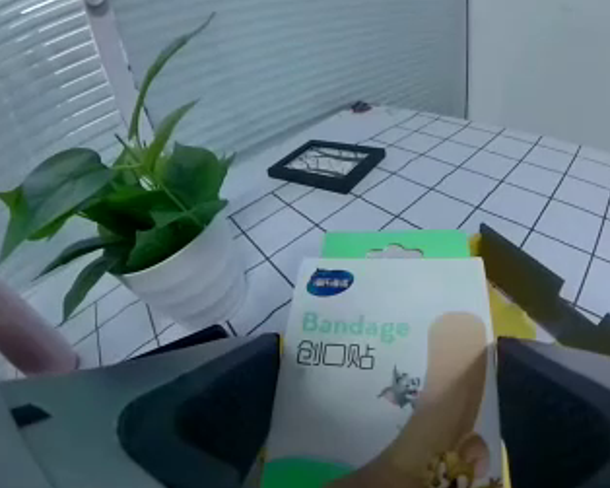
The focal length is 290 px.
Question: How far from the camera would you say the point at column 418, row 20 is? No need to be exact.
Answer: I'd estimate 65 centimeters.

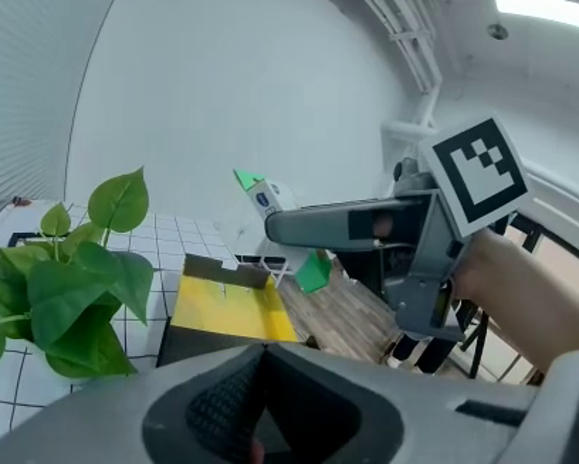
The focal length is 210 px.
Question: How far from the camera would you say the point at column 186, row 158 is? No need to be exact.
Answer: I'd estimate 135 centimeters.

